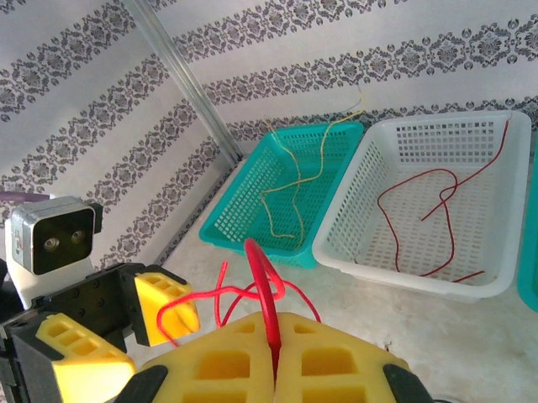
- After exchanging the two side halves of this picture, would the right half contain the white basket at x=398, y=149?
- no
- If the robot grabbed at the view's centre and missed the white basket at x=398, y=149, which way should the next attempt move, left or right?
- right
